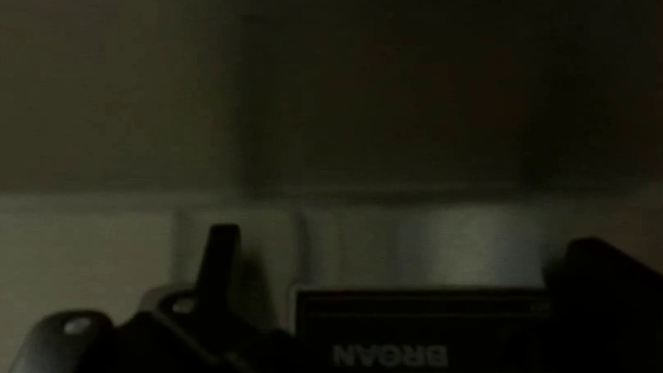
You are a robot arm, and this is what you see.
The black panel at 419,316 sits 0.160 metres from the camera.
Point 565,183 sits 0.170 metres from the camera.
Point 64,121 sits 0.155 metres from the camera.
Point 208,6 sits 0.131 metres from the camera.
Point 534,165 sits 0.166 metres from the camera.
